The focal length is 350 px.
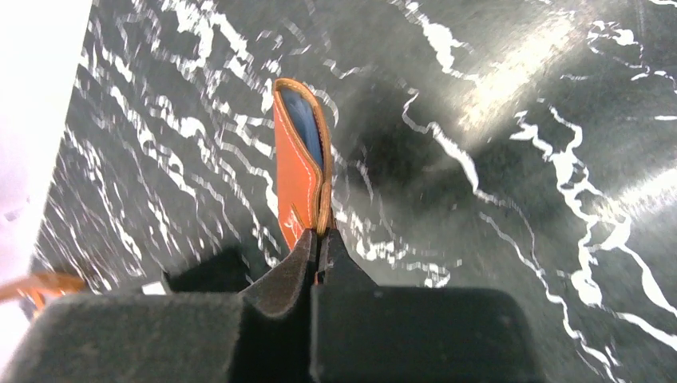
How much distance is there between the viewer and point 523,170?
19.5cm

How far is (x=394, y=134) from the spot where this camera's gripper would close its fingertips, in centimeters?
10.6

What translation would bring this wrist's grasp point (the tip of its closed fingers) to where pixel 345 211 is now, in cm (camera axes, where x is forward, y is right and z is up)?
(11.4, 1.3, 0.5)

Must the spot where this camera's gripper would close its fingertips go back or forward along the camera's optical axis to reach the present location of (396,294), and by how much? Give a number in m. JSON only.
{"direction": "back", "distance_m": 0.116}

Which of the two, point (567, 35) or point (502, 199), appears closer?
point (567, 35)

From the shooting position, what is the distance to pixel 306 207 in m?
0.154

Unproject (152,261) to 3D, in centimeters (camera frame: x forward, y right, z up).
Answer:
(42.9, -23.3, -8.3)

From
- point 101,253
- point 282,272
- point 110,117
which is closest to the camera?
point 282,272

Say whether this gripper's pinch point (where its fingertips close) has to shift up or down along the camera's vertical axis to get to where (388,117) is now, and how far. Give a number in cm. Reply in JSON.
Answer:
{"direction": "up", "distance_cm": 6.8}

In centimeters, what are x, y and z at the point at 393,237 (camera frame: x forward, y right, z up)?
(24.8, 3.9, -3.0)

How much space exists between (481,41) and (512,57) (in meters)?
0.018

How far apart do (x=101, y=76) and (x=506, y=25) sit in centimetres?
40.5

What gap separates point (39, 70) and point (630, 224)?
21.78 inches

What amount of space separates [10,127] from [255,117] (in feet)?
1.192

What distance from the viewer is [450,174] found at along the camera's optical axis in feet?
0.708

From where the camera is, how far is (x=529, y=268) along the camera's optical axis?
0.207 m

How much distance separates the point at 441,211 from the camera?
0.740 ft

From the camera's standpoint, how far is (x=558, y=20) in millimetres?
169

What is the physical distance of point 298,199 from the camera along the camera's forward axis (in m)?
0.160

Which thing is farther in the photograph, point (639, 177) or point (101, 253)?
point (101, 253)

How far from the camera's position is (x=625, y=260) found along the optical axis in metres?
0.182

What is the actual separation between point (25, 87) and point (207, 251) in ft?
0.940

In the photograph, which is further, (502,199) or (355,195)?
(355,195)

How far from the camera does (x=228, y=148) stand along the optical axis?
0.308 metres

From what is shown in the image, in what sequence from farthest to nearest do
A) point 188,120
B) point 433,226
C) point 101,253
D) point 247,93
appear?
point 101,253
point 188,120
point 247,93
point 433,226

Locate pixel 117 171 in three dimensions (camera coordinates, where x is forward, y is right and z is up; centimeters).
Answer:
(41.4, -26.7, 2.8)

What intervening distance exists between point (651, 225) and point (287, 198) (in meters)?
0.183
